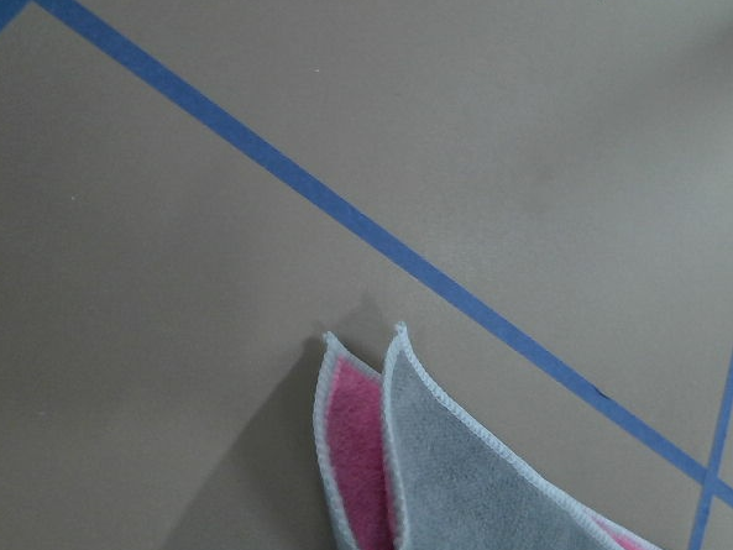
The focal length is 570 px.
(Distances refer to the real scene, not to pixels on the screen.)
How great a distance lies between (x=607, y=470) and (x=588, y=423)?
0.03 m

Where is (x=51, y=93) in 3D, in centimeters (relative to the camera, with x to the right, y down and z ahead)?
(-10.7, -6.2, 19.4)

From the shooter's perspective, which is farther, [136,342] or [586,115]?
[586,115]

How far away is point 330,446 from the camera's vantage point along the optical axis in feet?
0.69

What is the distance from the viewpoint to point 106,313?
0.630ft

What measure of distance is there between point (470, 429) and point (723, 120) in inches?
11.70

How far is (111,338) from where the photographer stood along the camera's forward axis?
0.19 meters

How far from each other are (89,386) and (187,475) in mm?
45

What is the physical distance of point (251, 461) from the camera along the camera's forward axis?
207 mm

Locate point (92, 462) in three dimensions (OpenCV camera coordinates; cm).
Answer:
(-8.9, 6.1, 18.4)

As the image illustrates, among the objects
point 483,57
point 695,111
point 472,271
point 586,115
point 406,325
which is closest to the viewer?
point 406,325

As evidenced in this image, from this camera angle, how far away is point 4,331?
0.18 metres

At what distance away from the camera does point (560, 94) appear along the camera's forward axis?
1.027ft

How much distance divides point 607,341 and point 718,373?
0.307 feet

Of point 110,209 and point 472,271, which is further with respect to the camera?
point 472,271

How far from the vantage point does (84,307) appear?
0.621 feet

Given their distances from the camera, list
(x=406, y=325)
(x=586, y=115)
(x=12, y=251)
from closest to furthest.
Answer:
(x=12, y=251) < (x=406, y=325) < (x=586, y=115)

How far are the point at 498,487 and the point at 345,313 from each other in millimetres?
93

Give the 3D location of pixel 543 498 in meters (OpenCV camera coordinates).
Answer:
(0.072, 0.091, 0.233)

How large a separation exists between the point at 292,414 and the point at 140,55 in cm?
14.5

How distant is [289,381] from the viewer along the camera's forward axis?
0.717 feet

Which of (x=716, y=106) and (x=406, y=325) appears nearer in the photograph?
(x=406, y=325)

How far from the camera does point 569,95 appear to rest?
0.32 metres
